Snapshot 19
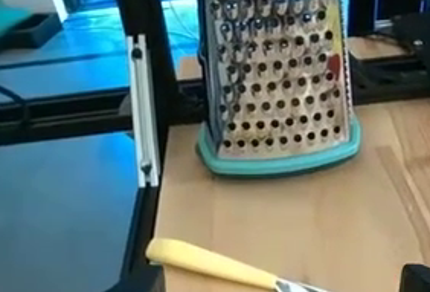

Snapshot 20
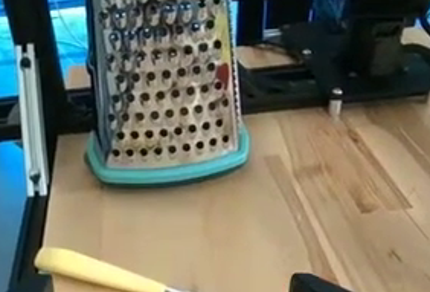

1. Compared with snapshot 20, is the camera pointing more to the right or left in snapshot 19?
left
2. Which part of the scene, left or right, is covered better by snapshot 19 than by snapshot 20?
left
